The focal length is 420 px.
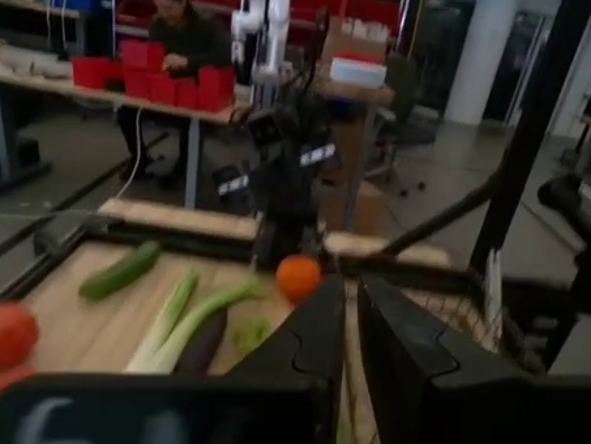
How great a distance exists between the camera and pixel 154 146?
139.64 inches

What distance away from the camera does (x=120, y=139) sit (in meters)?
4.039

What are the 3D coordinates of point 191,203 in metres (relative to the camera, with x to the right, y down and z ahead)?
(-0.633, -0.115, 2.620)

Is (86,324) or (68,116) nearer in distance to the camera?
(86,324)

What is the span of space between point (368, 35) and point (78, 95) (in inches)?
69.12

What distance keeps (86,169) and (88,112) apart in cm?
140.6

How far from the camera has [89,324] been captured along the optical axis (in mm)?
593

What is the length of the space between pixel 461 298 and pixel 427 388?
79.5 centimetres

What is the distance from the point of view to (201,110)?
7.138 feet

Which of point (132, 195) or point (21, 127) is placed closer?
point (132, 195)

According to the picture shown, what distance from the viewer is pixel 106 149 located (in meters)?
3.728

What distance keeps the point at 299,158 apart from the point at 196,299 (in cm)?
28.2

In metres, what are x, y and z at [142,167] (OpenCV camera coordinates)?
(-1.101, -0.392, 3.120)

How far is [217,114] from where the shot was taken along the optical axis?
219.1cm

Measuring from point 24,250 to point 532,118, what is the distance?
94.46 inches

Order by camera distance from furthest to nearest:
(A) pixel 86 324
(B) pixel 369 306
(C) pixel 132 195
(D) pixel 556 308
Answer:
(C) pixel 132 195 → (D) pixel 556 308 → (A) pixel 86 324 → (B) pixel 369 306

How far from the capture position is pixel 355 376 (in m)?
0.571

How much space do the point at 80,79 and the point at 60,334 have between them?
80.69 inches

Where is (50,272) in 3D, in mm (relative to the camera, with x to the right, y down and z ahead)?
(-386, 79, 685)

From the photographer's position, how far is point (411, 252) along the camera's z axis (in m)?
0.919

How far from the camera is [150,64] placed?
7.058 ft

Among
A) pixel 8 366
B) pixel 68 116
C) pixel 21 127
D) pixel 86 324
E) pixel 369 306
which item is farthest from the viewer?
pixel 68 116

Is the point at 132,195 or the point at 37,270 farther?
the point at 132,195
